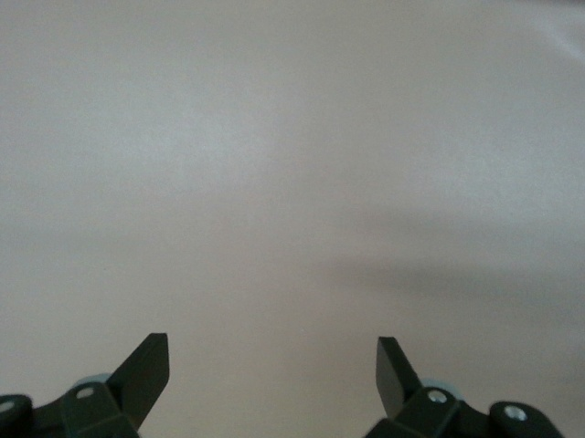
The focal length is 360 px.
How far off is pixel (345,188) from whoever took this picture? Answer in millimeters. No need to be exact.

574 mm.

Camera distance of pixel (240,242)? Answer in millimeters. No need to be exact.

588 mm.

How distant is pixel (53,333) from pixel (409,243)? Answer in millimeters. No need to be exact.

633 mm.

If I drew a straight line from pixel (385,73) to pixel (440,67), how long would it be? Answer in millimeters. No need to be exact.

86 mm.

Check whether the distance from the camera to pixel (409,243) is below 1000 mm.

Yep.

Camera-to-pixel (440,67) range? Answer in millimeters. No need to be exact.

549 mm.

